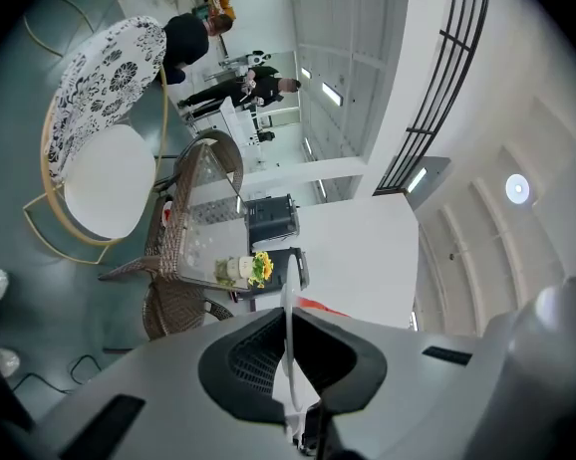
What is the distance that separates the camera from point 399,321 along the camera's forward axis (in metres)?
1.990

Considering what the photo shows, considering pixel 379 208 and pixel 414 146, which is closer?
pixel 414 146

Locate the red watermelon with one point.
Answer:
(317, 306)

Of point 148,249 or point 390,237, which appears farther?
point 390,237

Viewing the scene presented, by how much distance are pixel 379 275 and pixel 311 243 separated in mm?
1335

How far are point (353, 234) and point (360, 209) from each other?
595mm

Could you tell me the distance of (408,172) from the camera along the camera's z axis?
2.596 meters

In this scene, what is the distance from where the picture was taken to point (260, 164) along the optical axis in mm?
6761

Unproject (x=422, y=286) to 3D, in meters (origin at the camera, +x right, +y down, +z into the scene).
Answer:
(5.426, 2.226, 4.680)

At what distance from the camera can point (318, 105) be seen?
3809mm

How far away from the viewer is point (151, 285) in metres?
0.441

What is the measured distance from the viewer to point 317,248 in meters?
2.624

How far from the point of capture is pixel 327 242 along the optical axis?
265.3 centimetres

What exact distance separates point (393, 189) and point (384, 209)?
2.352ft

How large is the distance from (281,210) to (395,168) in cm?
243.3

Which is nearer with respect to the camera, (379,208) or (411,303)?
(411,303)

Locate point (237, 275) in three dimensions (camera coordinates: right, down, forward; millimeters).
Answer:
(-268, 242, 758)

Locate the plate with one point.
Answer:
(287, 325)

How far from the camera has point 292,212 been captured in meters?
2.081
